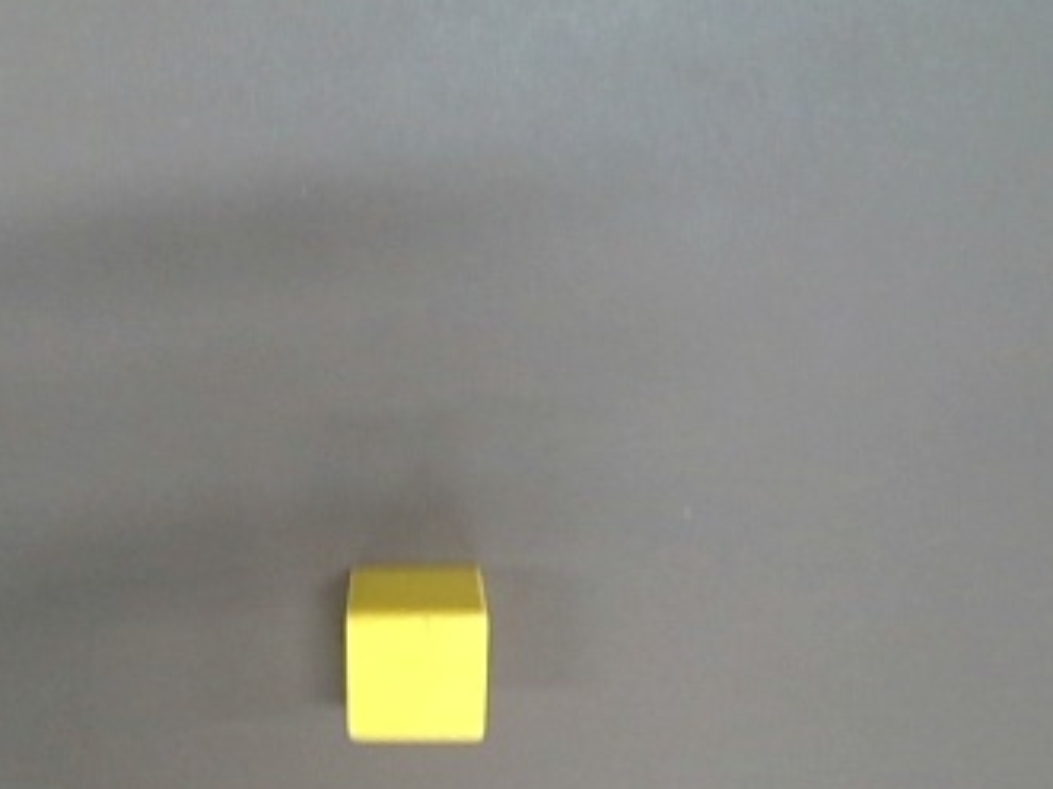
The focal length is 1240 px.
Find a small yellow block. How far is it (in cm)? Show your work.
Pixel: (415, 618)
Endpoints: (418, 567), (418, 742)
Apparent span = 742 − 567 = 175 px
Actual span ≈ 6.5 cm
Distance = focal length × actual span ÷ apparent span = 1240 × 6.5 ÷ 175 = 46.1 cm
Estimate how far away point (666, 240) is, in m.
0.431
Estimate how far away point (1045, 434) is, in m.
0.456
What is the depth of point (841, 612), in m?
0.479
